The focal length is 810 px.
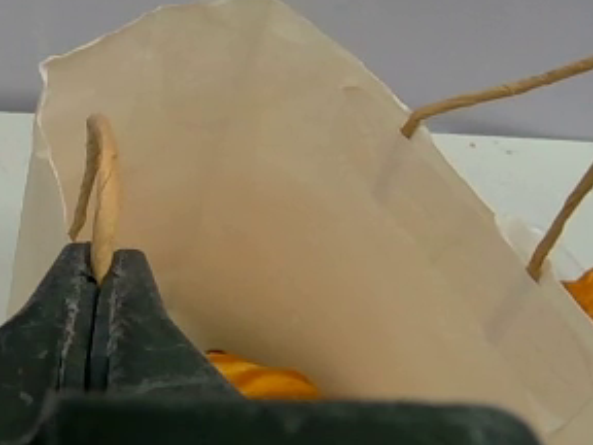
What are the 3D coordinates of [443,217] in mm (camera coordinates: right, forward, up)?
(55, 327, 2)

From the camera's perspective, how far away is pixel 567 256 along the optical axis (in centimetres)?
75.0

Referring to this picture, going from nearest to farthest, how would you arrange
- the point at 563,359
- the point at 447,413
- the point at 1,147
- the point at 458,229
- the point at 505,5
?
the point at 447,413 < the point at 563,359 < the point at 458,229 < the point at 1,147 < the point at 505,5

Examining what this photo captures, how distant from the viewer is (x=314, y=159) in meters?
0.38

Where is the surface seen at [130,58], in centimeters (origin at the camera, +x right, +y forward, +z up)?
(-7.2, 34.4, 7.1)

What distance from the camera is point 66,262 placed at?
13.0cm

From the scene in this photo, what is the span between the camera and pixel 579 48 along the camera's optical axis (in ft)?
2.59

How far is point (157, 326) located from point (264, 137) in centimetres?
29.4

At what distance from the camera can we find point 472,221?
0.32 m

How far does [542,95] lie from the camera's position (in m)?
0.83

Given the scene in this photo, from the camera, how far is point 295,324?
1.399ft

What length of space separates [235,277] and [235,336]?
4.3 centimetres

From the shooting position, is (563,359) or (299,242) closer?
(563,359)

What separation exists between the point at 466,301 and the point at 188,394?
0.831ft

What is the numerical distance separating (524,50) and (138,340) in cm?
73.5

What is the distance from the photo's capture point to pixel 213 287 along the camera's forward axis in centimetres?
47.5

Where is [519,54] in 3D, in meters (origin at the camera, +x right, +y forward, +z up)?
(0.199, 0.780, 0.154)

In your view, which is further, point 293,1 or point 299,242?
point 293,1

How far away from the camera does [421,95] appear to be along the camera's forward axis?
795 mm

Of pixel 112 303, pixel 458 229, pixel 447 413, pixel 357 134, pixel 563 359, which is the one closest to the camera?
pixel 447 413

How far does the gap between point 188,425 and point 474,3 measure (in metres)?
0.73
